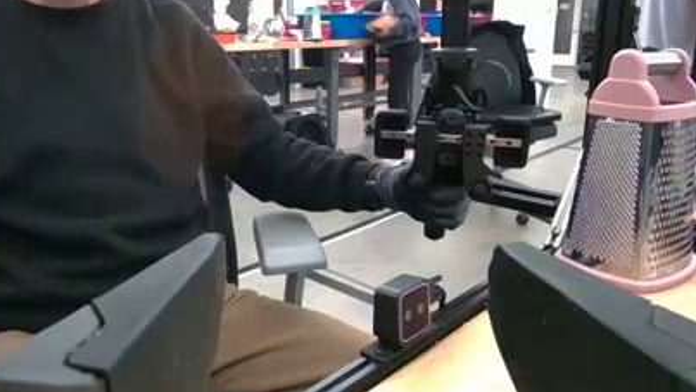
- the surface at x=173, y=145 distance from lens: 70.1 cm
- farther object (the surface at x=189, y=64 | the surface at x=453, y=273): the surface at x=453, y=273
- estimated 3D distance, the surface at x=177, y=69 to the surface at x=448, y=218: 38.6 cm
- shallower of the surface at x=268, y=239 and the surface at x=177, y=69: the surface at x=177, y=69
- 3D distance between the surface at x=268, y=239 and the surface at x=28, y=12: 42.4 cm
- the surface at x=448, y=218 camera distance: 64.6 cm
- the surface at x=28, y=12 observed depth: 61.0 cm
